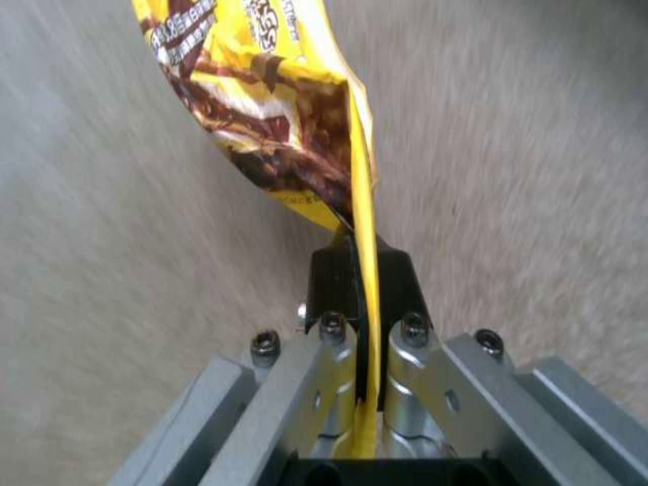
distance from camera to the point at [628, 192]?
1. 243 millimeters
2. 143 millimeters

1

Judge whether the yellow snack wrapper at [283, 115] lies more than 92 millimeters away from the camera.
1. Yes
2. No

1

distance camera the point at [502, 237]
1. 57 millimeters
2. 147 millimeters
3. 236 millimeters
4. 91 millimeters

3

